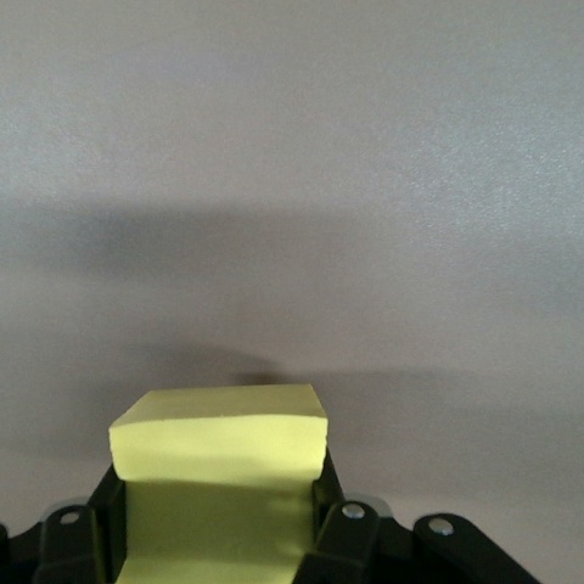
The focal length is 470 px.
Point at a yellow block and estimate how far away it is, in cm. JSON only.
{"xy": [219, 462], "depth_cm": 13.0}
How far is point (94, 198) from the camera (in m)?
0.220
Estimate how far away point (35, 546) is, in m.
0.109
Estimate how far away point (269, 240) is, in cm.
21.1
